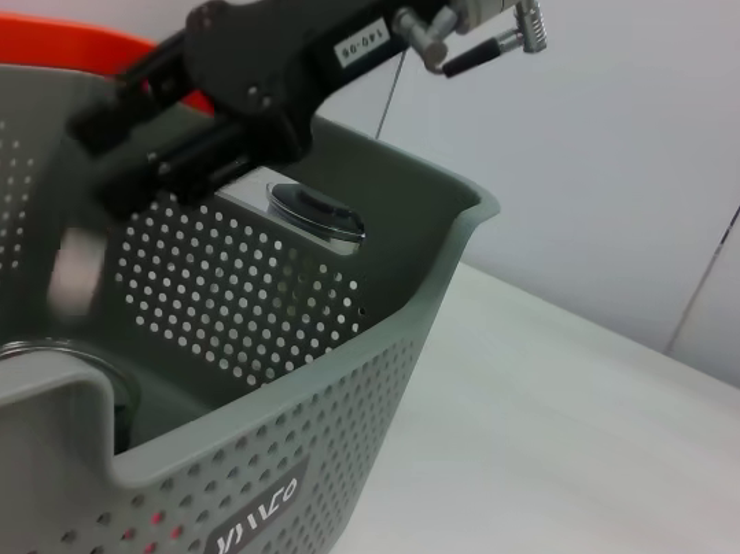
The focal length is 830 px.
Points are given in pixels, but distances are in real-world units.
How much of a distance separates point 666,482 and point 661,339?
30.3cm

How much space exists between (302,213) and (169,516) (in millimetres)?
340

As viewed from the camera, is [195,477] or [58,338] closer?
[195,477]

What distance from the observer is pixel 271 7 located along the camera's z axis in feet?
1.140

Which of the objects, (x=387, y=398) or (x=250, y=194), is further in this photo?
(x=250, y=194)

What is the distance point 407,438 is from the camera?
1.768ft

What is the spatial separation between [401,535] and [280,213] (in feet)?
0.717

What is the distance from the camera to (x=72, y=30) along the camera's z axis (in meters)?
0.435

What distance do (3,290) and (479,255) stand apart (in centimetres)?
57.6

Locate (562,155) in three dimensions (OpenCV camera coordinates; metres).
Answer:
(0.200, -0.127, 0.881)

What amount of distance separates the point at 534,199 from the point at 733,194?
0.630 feet

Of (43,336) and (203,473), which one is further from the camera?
(43,336)

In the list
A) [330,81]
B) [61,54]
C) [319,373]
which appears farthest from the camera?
[61,54]

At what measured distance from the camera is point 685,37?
0.811 meters

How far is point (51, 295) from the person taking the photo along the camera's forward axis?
0.489 meters

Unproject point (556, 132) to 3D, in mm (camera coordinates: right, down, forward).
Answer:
(193, -150, 877)

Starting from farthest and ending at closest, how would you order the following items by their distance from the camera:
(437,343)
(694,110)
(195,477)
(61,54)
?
(694,110) > (437,343) > (61,54) > (195,477)

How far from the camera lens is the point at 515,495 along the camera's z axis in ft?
1.701

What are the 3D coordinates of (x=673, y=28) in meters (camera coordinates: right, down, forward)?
(0.288, -0.237, 0.813)

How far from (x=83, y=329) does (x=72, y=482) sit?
0.352m

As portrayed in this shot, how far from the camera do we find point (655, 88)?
831 mm

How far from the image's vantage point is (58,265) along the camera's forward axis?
0.483m

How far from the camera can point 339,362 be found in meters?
0.266
